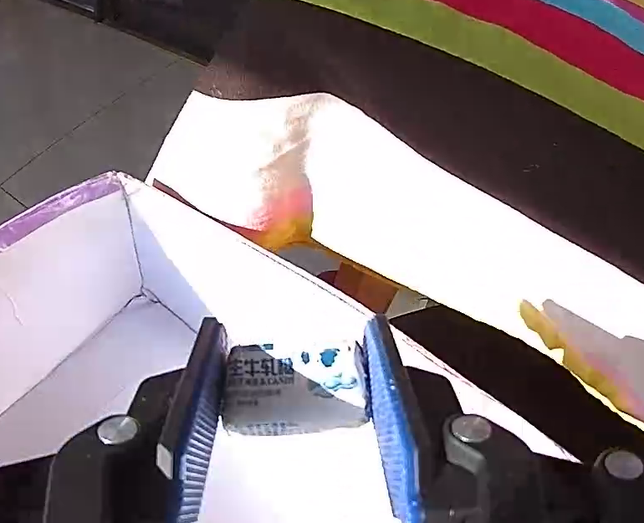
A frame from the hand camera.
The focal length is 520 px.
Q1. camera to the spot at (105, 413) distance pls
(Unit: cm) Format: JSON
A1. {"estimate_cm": 29.2}

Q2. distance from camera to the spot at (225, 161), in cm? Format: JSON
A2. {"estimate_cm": 25.4}

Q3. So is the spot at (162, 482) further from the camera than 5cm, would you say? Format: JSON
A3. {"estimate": true}

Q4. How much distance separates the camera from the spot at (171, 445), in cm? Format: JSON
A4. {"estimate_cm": 7.8}

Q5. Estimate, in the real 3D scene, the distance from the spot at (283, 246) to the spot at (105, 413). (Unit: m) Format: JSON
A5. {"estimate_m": 0.154}

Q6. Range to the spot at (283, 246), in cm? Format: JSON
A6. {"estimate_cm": 28.9}

